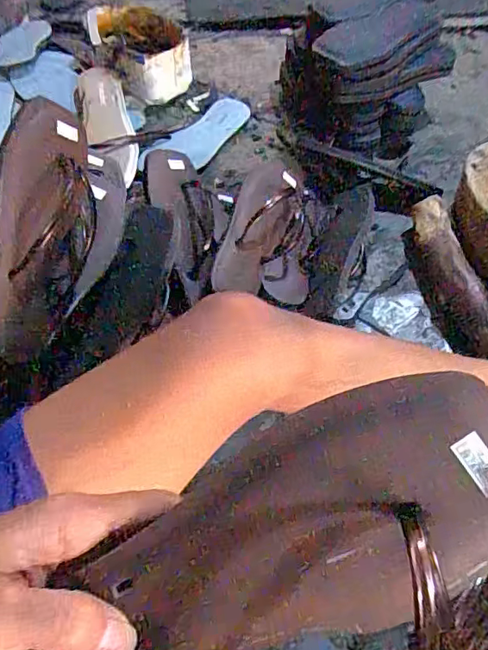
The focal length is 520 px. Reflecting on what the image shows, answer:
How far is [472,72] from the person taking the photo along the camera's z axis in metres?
1.007

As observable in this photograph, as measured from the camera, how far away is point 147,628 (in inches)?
9.12

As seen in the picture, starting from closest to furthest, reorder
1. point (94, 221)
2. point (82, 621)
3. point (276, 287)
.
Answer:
point (82, 621), point (94, 221), point (276, 287)

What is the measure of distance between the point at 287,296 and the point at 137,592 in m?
0.456

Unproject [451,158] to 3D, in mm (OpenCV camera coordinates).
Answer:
(351, -283, 846)

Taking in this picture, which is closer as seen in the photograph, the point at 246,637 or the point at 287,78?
the point at 246,637

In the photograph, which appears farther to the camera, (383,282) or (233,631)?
(383,282)

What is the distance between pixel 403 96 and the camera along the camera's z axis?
86.3 centimetres

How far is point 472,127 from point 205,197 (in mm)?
557

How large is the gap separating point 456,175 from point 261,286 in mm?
426

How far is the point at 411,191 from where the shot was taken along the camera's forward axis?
2.654 ft

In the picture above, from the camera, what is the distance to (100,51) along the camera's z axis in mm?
887

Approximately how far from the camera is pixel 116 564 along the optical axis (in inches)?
9.32

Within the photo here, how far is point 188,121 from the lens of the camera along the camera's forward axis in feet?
3.053

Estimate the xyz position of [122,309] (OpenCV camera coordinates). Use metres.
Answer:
(-0.126, -0.018, 0.560)

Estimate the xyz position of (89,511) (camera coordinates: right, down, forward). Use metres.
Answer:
(-0.068, 0.082, 0.243)

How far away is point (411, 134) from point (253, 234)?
1.412 ft

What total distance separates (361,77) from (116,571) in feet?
2.651

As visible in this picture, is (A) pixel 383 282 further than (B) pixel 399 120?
No

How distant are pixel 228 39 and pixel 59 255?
2.413ft

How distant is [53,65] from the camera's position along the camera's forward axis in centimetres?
91.5

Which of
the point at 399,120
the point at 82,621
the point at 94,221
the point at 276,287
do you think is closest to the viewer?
the point at 82,621

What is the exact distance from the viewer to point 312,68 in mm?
839
